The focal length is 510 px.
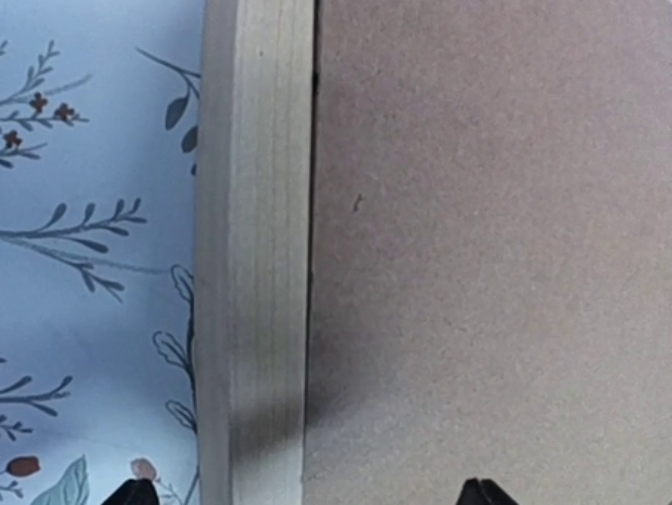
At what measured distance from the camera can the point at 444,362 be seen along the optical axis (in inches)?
5.09

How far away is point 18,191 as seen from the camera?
3.75 inches

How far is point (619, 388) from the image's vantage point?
191 mm

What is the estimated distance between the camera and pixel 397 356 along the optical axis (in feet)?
0.395

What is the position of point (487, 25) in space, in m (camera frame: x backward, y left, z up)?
(-0.131, -0.044, 0.065)

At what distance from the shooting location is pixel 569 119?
156mm

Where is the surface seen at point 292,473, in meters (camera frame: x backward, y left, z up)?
(-0.101, 0.009, -0.048)

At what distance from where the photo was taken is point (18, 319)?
0.097 meters

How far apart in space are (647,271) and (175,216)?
0.196 meters

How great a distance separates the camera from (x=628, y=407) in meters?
0.199

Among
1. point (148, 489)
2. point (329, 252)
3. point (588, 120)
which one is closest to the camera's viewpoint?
point (148, 489)

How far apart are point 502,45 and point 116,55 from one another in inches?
4.18

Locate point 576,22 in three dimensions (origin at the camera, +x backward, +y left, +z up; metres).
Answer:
(-0.158, -0.089, 0.083)

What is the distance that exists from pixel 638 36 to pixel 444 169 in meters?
0.150

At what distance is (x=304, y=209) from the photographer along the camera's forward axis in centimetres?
9.7

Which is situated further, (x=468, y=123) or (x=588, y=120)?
(x=588, y=120)

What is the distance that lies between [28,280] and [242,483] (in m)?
0.065

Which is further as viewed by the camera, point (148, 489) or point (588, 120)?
point (588, 120)

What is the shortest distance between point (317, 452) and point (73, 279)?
0.068m

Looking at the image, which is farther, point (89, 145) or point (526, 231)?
point (526, 231)

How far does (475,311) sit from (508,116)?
0.057 m

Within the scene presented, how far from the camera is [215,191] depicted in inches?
3.83

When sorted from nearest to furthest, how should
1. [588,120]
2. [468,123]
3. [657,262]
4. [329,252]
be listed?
[329,252] < [468,123] < [588,120] < [657,262]
